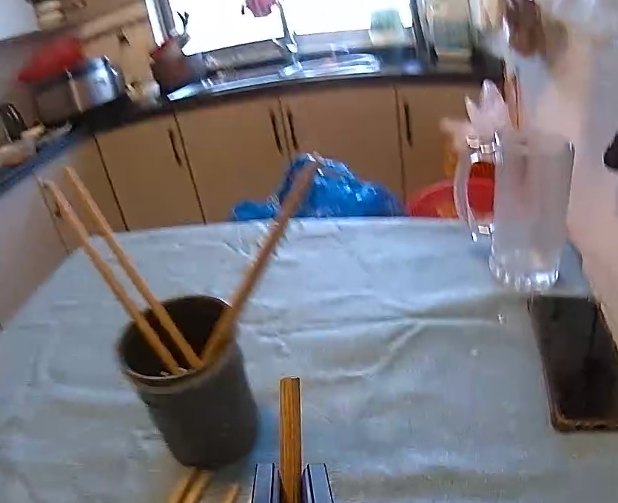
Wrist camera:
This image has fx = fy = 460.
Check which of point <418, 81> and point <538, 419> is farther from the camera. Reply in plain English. Of point <418, 81> and point <538, 419>, the one farther from the camera is point <418, 81>.
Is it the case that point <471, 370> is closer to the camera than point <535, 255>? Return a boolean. true
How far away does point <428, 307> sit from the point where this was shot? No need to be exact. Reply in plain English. The distance from the camera to point <428, 307> is 43 centimeters.
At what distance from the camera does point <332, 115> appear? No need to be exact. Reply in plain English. The distance from the camera to point <332, 115> is 144 centimeters.
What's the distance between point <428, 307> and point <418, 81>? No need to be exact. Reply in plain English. The segment joining point <428, 307> and point <418, 81> has a length of 111 centimeters.
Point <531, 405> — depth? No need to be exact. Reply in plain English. The picture puts point <531, 405> at a depth of 31 centimeters.
